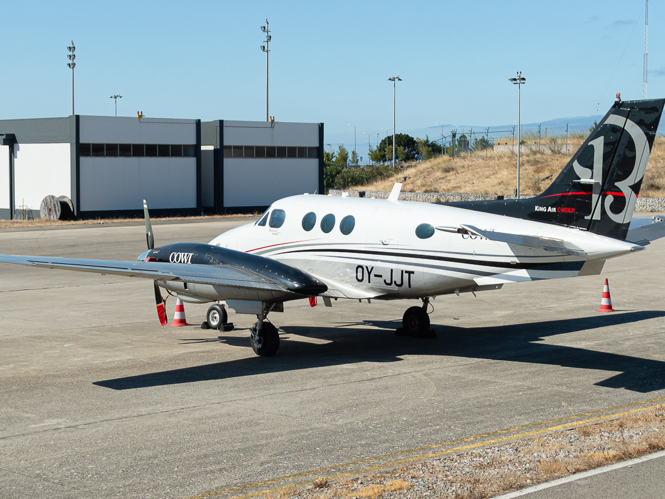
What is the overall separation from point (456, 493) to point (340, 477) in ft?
3.97

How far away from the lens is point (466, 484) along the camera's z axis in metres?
7.34

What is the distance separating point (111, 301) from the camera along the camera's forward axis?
2093 centimetres

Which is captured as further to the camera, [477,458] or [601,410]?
[601,410]

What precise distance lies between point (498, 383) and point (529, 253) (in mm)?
2199

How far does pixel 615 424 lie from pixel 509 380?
2.89 metres

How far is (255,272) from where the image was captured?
45.4 feet

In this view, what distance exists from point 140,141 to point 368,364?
1906 inches

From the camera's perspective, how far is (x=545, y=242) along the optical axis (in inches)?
490

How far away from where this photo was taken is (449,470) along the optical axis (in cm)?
779

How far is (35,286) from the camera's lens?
78.7 ft

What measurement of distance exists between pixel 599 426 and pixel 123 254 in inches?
1032

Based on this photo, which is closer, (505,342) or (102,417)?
(102,417)

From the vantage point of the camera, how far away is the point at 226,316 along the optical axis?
15.9 metres

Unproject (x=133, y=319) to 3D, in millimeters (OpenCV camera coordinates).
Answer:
(-4682, 1638, 18133)

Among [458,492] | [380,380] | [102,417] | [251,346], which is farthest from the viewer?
[251,346]

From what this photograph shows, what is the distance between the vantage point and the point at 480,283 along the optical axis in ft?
43.3

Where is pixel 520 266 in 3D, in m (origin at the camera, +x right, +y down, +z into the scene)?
(3.09, 0.29, 12.77)

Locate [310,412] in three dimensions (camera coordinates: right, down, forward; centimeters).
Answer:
(-30, 220, 1044)

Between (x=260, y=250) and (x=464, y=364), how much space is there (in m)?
4.98

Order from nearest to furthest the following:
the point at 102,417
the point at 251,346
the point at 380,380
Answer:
the point at 102,417 < the point at 380,380 < the point at 251,346

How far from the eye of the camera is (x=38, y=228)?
4839cm

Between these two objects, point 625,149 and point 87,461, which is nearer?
point 87,461
